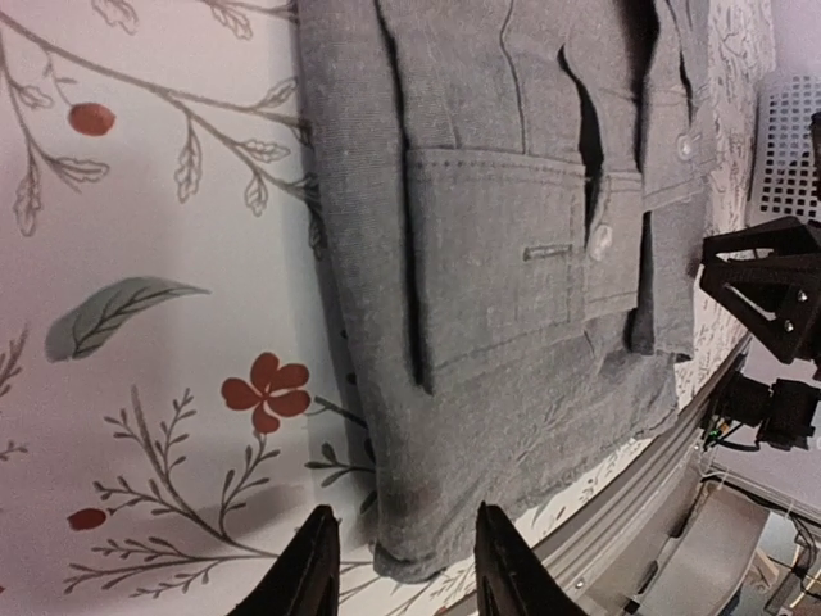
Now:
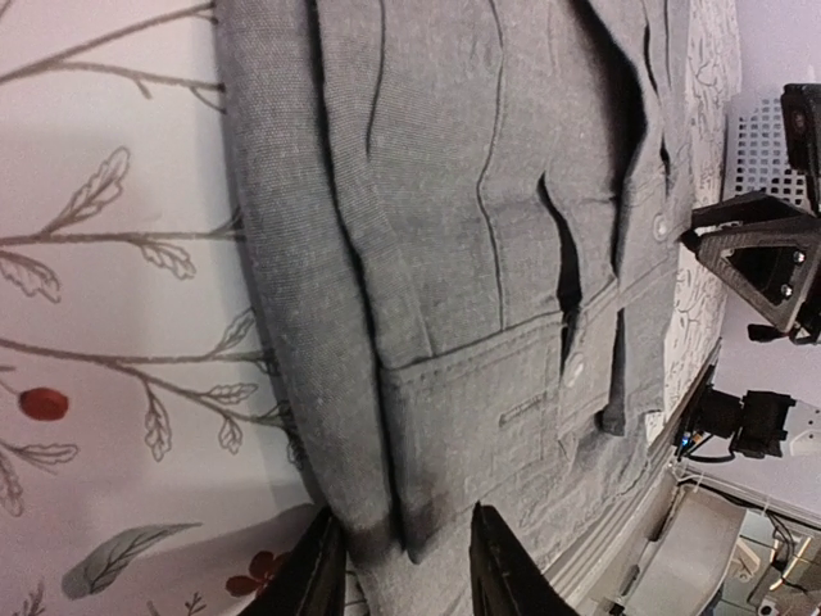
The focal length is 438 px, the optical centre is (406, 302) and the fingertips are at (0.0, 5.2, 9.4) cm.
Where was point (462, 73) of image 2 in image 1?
out of view
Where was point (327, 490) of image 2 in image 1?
[341, 265]
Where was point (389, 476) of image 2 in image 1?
[407, 272]
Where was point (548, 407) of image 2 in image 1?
[574, 263]
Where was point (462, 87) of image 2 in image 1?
out of view
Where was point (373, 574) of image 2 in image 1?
[382, 394]
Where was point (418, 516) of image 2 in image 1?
[436, 329]
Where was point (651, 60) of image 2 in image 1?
out of view
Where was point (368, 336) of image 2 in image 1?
[397, 113]
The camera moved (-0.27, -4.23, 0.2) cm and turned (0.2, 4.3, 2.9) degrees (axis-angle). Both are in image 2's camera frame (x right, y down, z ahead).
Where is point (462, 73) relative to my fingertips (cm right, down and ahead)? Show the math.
Match in image 1: out of view, so can't triangulate
Depth by eye ≈ 8.1 cm
Right of the camera ≈ 1.1 cm
Down from the camera ≈ -4.7 cm
Offset = (right, down, depth) − fingertips = (1.1, -4.7, 8.1) − (0.0, 5.2, 9.4) = (1.1, -9.9, -1.3) cm
Between the fingers? no
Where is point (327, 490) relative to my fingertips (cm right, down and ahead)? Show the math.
Match in image 1: (341, 265)
Lens distortion: small
Without the rotation = (341, 265) rotated by (-0.2, -4.3, -2.9) degrees = (305, 270)
Disparity in y = 270 − 490 = -220 px
Pixels from centre = 270 − 302 = -32 px
Depth = (focal length × move down − pixels from centre × move ahead) / disparity = (438 × (-4.23) − (-32) × 0.2) / (-220) = (-1852.74 − (-6.4)) / (-220) = -1846.34 / (-220) = 8.4 cm
Right of the camera ≈ -1.6 cm
Down from the camera ≈ 3.9 cm
Offset = (right, down, depth) − fingertips = (-1.6, 3.9, 8.4) − (0.0, 5.2, 9.4) = (-1.6, -1.3, -1.0) cm
Between the fingers? maybe
